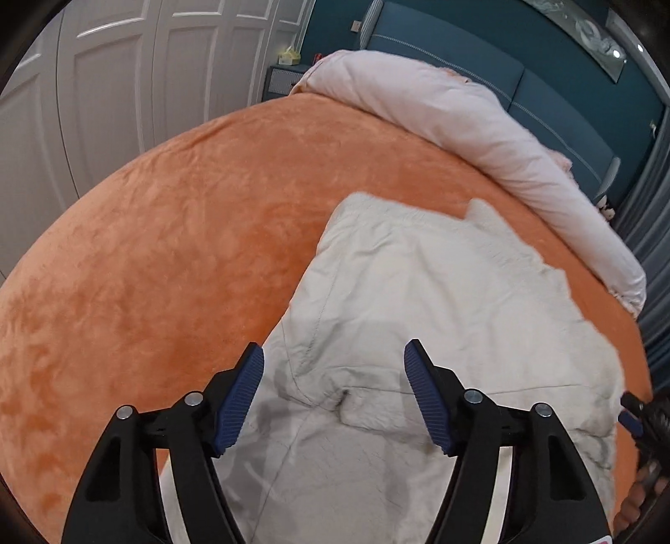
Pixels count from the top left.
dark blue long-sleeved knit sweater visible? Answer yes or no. no
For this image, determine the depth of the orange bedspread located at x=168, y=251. 18.1 cm
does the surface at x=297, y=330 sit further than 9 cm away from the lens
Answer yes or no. yes
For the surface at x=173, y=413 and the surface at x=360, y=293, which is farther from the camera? the surface at x=360, y=293
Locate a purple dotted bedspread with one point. I'd need a view that shows the purple dotted bedspread, and this one doesn't.
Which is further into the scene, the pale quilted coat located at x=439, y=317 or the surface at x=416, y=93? the surface at x=416, y=93
